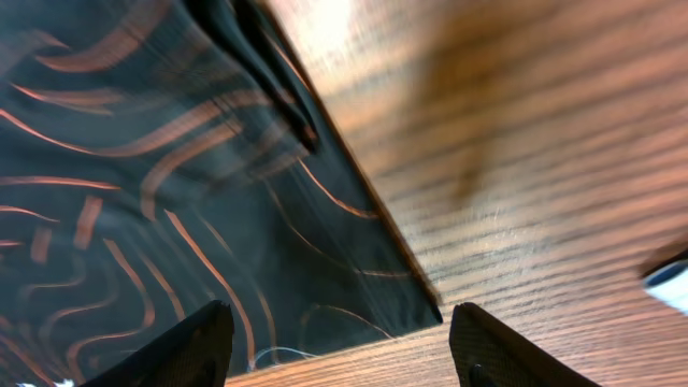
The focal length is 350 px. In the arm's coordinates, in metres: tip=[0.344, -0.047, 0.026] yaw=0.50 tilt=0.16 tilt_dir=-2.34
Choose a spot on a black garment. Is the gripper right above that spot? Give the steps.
Black garment: at (185, 199)
Spot straight below the gripper: (355, 247)
Error right in the picture ~ -0.063 m
Error up in the picture ~ 0.014 m
Picture right, in the arm's axes = (cos(yaw), sin(yaw)) = (cos(0.50), sin(0.50)) = (0.878, 0.479)
Picture up, in the arm's axes = (-sin(yaw), cos(yaw)) = (-0.479, 0.878)
Move = error right * picture right + error up * picture up = -0.063 * (0.878, 0.479) + 0.014 * (-0.479, 0.878) = (-0.062, -0.018) m
Goal = tip + move = (0.344, -0.047) + (-0.062, -0.018) = (0.282, -0.065) m
Distance to move = sqrt((-0.062)**2 + (-0.018)**2) = 0.065 m
Lined up (within 0.02 m)? 0.065 >= 0.02, so no
